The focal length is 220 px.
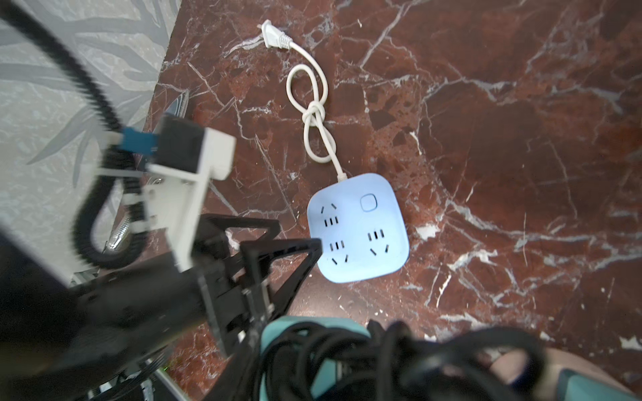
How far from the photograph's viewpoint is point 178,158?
142 mm

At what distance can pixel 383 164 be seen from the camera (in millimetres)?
262

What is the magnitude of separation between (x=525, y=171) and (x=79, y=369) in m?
0.348

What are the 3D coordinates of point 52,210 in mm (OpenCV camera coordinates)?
(-514, 15, 444)

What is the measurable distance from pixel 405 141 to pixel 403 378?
234 millimetres

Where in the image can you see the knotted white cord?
(314, 115)

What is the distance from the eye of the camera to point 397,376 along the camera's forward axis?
65 millimetres

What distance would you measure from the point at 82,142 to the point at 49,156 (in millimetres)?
53

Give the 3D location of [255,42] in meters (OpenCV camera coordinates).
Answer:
(-0.093, -0.239, 0.362)

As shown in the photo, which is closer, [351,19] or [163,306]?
[163,306]

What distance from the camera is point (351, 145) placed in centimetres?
27.9

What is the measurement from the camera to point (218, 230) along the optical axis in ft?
0.589

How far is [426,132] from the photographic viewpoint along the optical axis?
24.7 cm

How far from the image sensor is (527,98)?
0.215 metres

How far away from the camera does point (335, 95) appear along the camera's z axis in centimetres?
29.5

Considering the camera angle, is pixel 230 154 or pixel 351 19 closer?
pixel 230 154

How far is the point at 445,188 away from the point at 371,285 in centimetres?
12.5
